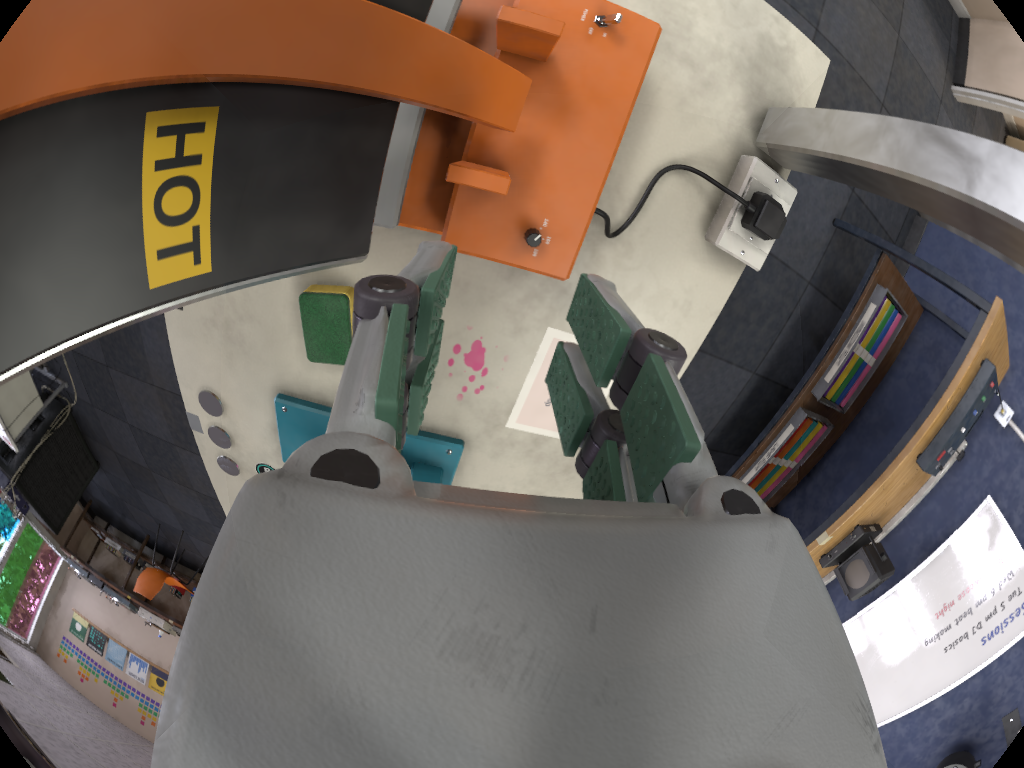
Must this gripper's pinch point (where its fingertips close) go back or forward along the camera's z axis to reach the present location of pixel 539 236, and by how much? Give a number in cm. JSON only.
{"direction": "forward", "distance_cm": 15.4}

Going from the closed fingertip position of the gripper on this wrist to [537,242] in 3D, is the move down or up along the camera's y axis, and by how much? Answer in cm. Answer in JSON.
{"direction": "up", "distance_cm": 9.9}

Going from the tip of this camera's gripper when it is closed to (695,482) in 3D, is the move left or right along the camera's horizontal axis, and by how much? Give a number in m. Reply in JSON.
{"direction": "right", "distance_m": 0.035}

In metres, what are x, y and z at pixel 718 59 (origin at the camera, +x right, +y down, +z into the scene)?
(0.226, -0.354, 0.248)

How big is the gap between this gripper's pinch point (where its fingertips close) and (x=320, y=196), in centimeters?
11.8

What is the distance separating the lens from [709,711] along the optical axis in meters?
0.021

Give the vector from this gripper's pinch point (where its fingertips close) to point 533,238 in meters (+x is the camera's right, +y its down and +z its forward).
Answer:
(0.019, -0.102, 0.155)

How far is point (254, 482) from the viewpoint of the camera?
32 mm

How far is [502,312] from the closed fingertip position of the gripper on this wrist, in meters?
0.312

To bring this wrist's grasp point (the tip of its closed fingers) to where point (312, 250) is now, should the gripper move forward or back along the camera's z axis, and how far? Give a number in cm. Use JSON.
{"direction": "forward", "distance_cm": 3.1}

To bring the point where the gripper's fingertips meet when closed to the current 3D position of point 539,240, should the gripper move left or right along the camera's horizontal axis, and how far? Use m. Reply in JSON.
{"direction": "right", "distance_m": 0.024}

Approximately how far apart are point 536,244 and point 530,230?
14 mm

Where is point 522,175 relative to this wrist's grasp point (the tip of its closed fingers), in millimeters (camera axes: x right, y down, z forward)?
(10, -153, 140)

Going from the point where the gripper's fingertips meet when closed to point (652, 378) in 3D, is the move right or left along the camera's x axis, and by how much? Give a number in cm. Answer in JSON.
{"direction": "right", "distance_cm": 3.4}

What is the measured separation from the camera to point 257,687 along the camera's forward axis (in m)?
0.016

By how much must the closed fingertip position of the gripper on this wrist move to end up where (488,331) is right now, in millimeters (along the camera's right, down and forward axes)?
(-27, -48, 319)

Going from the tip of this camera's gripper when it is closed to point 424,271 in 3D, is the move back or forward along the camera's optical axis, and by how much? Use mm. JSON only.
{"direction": "back", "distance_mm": 34}

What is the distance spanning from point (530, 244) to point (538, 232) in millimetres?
13

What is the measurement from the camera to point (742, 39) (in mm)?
227
